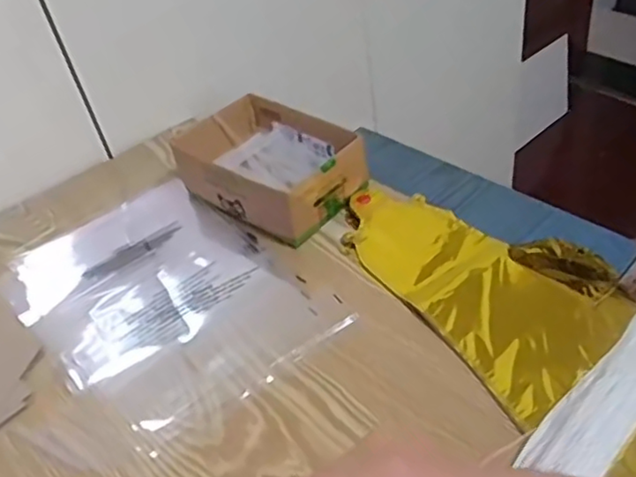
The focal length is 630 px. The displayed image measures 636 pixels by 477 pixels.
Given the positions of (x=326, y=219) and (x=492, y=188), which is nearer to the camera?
(x=326, y=219)

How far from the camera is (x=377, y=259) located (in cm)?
62.9

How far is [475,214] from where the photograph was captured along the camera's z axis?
767 mm

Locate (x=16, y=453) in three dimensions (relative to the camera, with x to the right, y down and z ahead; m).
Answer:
(-0.231, 0.167, 0.523)

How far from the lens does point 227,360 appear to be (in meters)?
0.564

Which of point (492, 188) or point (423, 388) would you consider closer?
point (423, 388)

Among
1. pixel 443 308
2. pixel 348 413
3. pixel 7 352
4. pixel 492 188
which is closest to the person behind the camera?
pixel 348 413

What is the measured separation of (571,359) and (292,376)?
236 mm

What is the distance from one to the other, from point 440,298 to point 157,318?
26.5 centimetres

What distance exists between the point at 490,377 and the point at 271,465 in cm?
18.6

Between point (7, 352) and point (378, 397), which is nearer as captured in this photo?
point (378, 397)

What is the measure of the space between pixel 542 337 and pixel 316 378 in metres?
0.198

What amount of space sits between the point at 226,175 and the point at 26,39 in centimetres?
28.2

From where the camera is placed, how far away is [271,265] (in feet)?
2.103

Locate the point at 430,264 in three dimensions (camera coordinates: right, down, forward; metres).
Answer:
(0.113, 0.025, 0.615)

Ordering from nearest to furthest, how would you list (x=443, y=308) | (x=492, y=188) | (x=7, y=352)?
(x=443, y=308) < (x=7, y=352) < (x=492, y=188)

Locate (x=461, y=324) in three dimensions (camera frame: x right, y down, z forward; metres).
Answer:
(0.130, 0.078, 0.553)

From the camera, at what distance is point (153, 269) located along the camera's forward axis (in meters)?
0.662

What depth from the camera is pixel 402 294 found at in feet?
1.949

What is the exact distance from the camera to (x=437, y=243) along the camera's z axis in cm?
63.1

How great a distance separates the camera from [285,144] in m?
0.754

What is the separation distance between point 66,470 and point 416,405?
0.271 metres

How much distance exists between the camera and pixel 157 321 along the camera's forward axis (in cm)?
60.7
